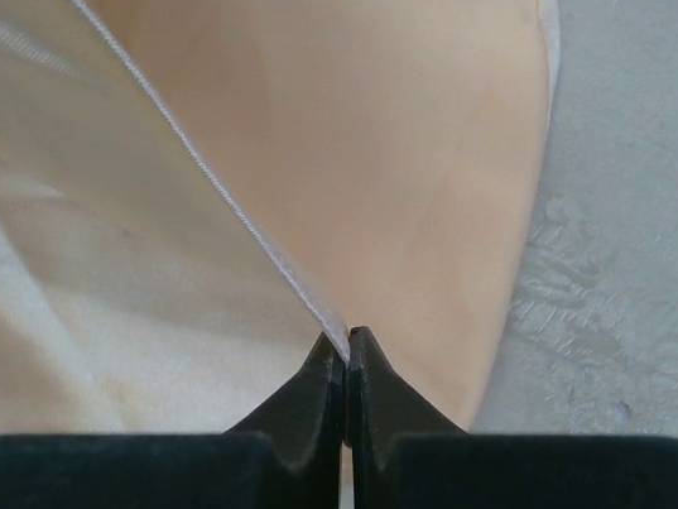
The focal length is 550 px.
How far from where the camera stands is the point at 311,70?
0.207 meters

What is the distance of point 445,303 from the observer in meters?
0.201

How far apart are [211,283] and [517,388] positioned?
118 mm

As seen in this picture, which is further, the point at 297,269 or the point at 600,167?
the point at 600,167

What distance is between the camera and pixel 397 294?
200 millimetres

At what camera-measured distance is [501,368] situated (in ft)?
0.662

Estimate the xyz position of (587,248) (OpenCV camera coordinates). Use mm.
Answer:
(97, -2, 212)

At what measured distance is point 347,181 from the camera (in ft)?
0.668

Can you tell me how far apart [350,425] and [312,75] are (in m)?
0.157

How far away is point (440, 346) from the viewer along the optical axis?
0.652 feet

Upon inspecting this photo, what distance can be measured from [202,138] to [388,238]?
2.98 inches

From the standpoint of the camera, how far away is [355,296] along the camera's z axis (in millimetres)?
198

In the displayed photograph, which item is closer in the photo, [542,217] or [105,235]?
[105,235]

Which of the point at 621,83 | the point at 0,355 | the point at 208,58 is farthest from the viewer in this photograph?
the point at 621,83

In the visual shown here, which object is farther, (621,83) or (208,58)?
(621,83)

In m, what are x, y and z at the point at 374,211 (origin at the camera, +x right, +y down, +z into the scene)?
(0.013, -0.016, 0.203)

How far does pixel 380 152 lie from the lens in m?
0.207

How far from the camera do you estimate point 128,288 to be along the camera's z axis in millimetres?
189

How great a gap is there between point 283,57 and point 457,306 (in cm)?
11.2

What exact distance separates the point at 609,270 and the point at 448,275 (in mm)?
66

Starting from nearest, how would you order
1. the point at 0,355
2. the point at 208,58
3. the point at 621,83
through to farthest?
the point at 0,355, the point at 208,58, the point at 621,83

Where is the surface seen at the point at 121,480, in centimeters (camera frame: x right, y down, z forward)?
(-1.3, 1.3, 3.2)

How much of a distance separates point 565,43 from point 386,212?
0.340 ft
